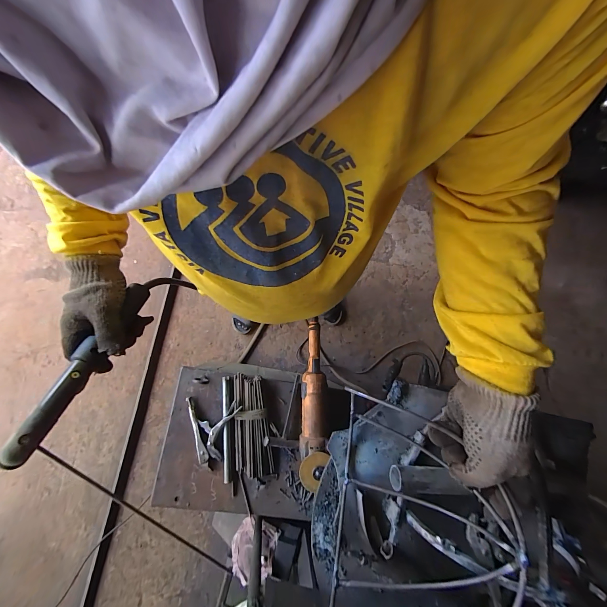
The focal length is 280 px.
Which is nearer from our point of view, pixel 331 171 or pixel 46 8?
pixel 46 8

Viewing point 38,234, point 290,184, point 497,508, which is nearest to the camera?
point 290,184

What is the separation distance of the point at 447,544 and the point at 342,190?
0.426 m

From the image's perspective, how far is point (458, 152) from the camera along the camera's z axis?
8.85 inches

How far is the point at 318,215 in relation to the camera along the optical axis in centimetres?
22.8

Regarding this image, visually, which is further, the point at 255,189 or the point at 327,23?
the point at 255,189

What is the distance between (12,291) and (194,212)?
1.666 m

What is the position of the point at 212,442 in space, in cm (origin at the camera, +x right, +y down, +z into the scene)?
(-22.1, 33.6, 68.2)

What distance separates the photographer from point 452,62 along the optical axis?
0.437 feet

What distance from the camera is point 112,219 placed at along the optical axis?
1.211 ft

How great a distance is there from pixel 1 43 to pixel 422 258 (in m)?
1.479

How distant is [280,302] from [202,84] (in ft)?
0.660

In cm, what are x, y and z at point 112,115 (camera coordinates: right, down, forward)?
(-10.2, -10.0, 14.7)

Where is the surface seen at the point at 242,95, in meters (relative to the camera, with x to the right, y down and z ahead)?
(-0.026, -0.089, 0.119)

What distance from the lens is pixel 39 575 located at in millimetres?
1025

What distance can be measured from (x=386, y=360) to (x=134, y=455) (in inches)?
44.26

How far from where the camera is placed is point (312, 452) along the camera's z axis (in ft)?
2.146

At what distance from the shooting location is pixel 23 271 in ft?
4.249

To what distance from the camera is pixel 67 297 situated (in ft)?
1.086

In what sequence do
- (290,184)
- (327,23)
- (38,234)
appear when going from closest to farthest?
1. (327,23)
2. (290,184)
3. (38,234)

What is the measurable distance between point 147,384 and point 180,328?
0.846 feet

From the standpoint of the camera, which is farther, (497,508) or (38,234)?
(38,234)

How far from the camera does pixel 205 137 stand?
0.431ft
